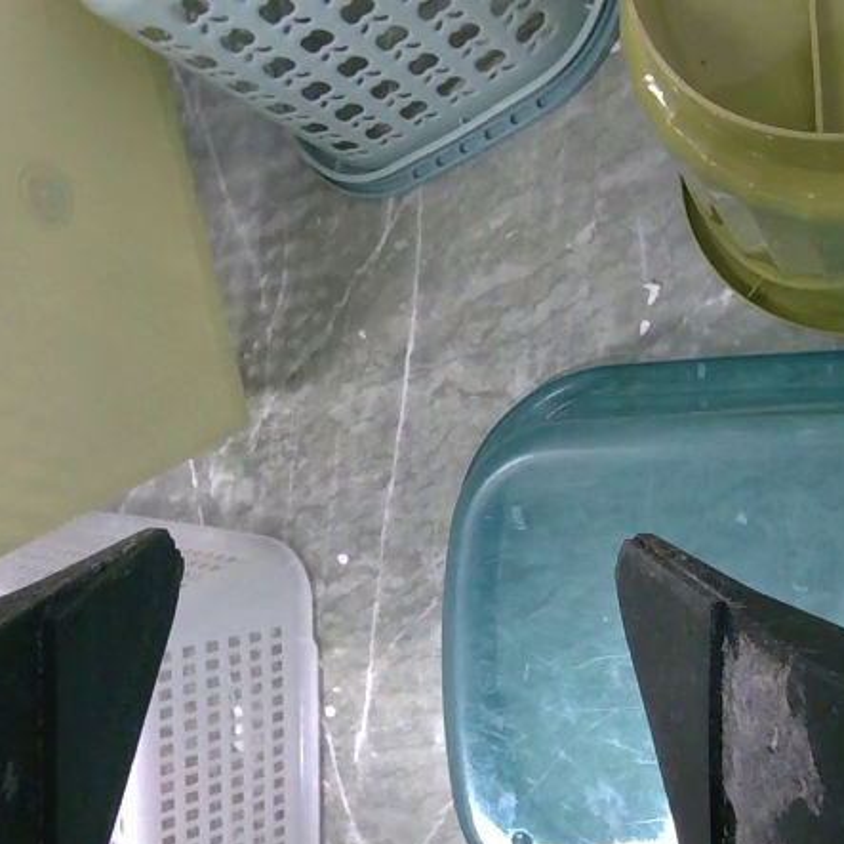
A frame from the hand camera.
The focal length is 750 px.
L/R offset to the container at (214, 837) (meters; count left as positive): +0.12
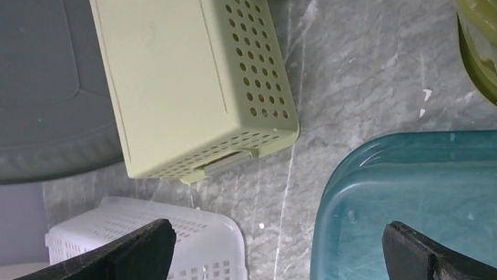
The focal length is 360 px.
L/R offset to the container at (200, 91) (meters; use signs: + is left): +0.08
